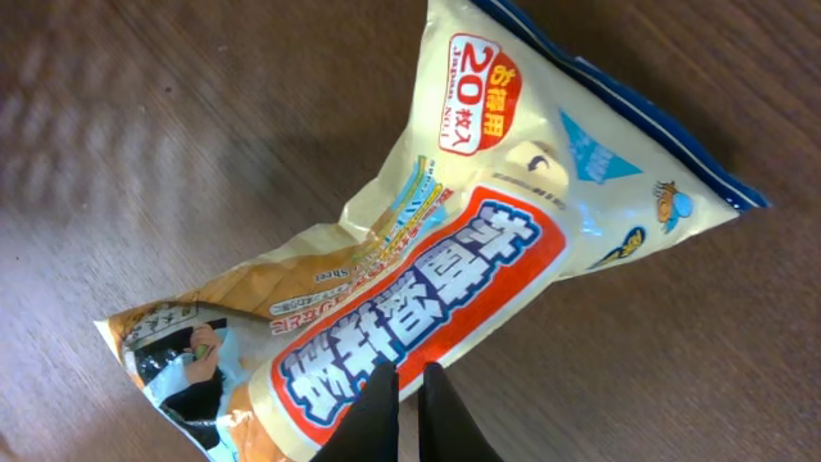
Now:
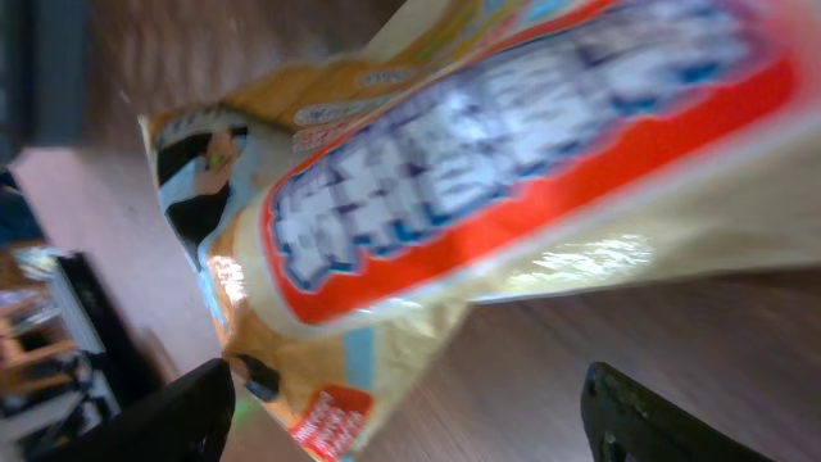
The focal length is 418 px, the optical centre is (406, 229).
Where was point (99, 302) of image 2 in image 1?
out of view
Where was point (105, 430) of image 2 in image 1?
on the gripper
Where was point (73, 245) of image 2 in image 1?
out of view
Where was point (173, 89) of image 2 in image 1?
[64, 149]
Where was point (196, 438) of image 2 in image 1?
on the gripper
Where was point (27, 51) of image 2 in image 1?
out of view
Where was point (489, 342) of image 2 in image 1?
hidden
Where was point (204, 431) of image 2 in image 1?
on the gripper
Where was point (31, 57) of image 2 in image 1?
out of view
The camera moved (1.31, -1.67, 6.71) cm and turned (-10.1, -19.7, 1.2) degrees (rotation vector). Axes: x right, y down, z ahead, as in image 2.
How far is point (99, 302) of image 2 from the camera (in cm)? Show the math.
In image 1: out of view, so can't triangulate
Depth by eye ≈ 36.5 cm
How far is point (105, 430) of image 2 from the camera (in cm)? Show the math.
In image 1: it moves with the camera, so can't triangulate
Depth by eye ≈ 6.2 cm
